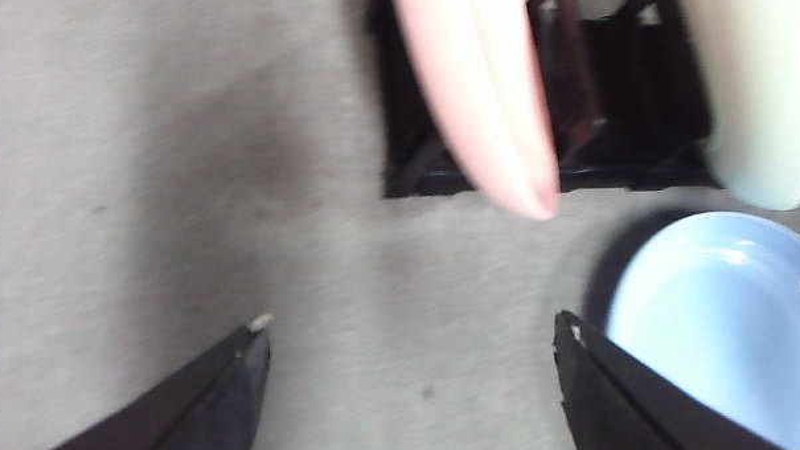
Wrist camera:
In the left-right direction, the blue plate at (734,322) is displaced from the claw by 19.2 centimetres to the right.
The gap between the jaw tips and the pink plate at (470,44) is about 11.5 centimetres.
